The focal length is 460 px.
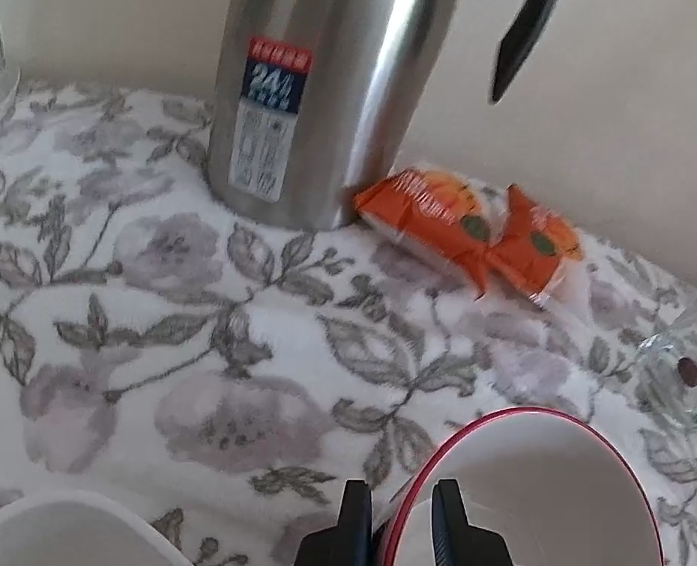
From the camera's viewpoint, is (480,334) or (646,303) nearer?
(480,334)

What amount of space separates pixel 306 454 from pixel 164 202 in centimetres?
18.7

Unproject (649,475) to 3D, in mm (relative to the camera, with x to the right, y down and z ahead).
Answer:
(191, 114, 227)

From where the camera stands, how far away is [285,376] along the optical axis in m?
0.218

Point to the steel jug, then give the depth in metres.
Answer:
(339, 49), 0.213 metres

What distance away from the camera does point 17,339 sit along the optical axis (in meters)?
0.193

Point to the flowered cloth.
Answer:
[99, 326]

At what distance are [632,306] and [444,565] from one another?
1.126 feet

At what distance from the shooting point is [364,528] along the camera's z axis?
9.2cm

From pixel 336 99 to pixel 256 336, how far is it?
0.130 metres

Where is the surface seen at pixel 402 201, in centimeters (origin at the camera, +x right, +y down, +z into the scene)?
(3.1, -5.0, 27.5)

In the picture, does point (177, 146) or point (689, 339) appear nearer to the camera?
point (689, 339)

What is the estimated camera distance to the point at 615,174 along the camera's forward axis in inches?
15.14

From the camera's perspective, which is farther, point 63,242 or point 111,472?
point 63,242

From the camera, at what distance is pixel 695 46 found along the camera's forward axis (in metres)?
0.279

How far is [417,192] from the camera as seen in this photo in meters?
0.278

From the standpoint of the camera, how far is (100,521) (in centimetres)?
10.7

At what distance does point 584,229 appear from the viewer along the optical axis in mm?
430

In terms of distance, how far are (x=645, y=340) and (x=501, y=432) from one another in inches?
9.74
